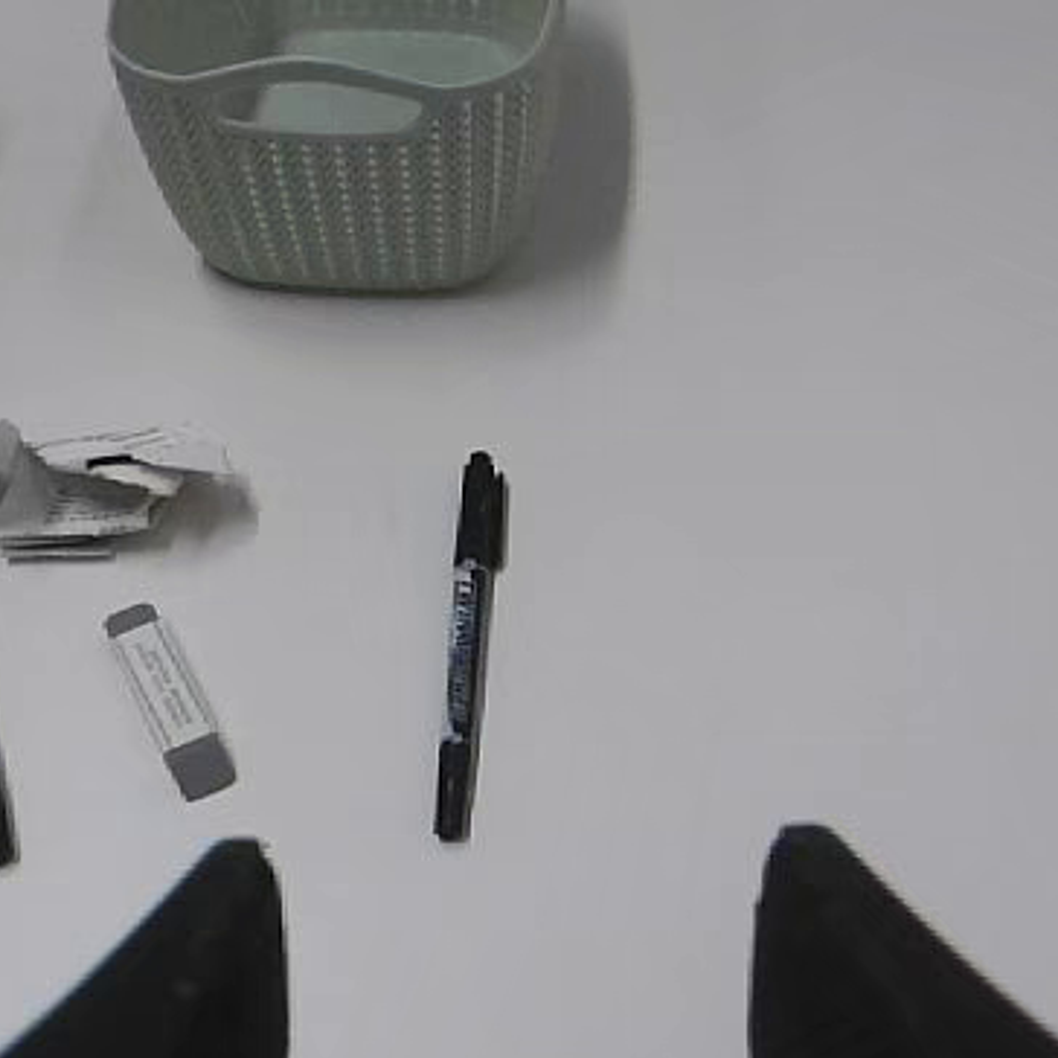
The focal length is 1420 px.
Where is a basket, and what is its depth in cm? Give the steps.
Pixel: (338, 143)
Opposite edges: (143, 145), (550, 145)
Span in the image = 550 − 143 = 407 px
Real span ≈ 13.5 cm
Distance from the camera = focal length × real span / span in the image = 1420 × 13.5 / 407 = 47.1 cm
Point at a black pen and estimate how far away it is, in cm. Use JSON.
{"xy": [486, 492], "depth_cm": 44.5}
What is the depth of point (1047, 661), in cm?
41.4
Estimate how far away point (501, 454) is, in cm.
46.8
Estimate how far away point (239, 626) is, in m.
0.42
